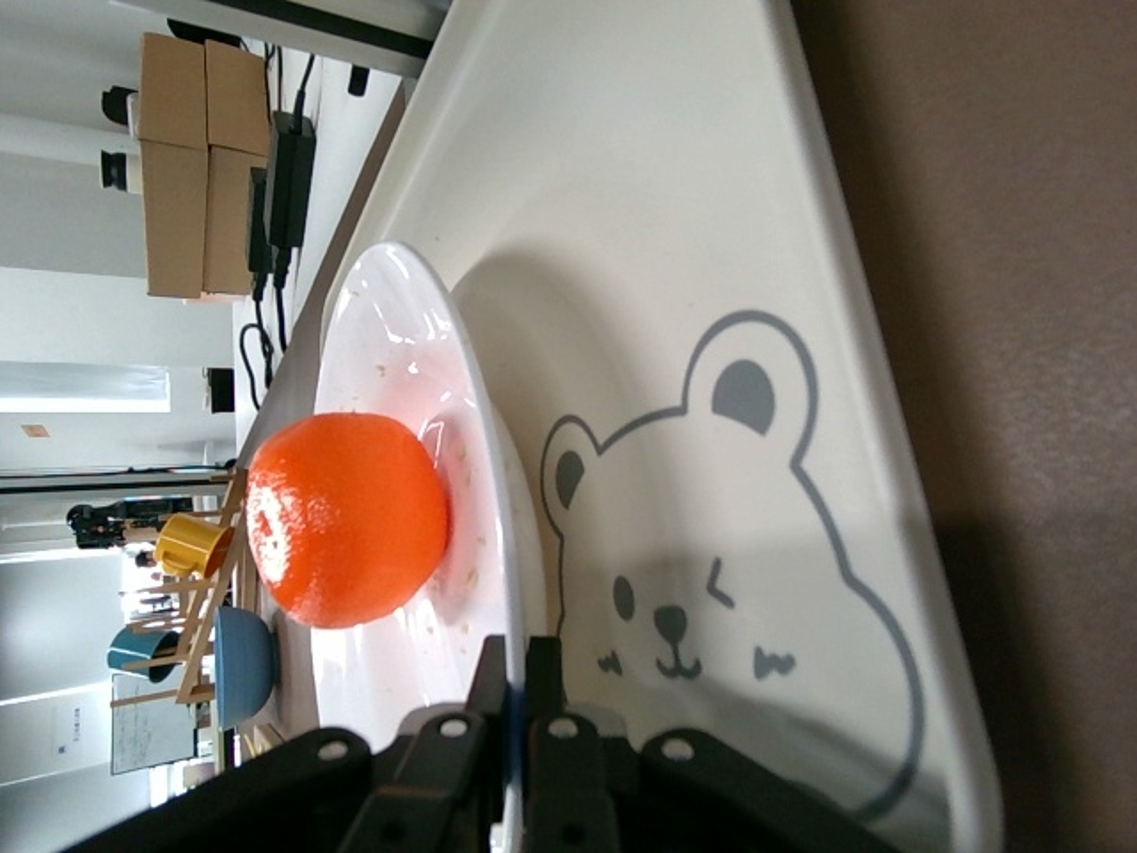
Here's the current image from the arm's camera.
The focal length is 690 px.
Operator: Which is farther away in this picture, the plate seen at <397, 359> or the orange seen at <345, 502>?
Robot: The plate is farther.
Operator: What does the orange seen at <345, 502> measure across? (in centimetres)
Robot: 6.8 cm, roughly.
